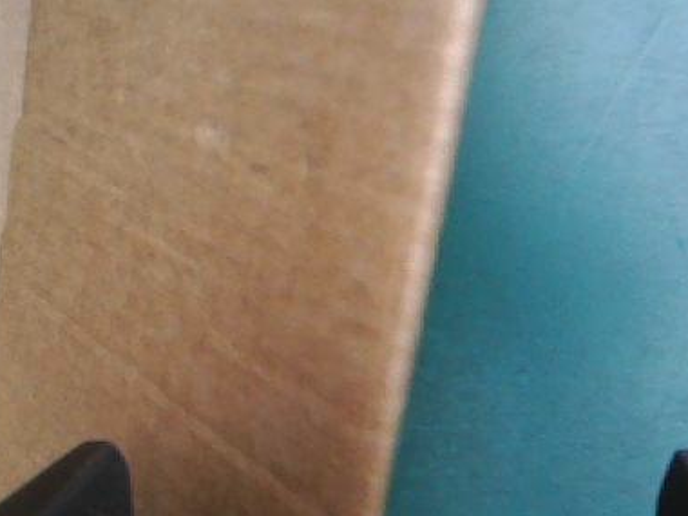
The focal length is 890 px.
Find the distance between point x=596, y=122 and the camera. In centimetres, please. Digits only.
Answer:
19
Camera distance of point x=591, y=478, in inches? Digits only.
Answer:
8
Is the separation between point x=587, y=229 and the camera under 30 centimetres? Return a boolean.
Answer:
True
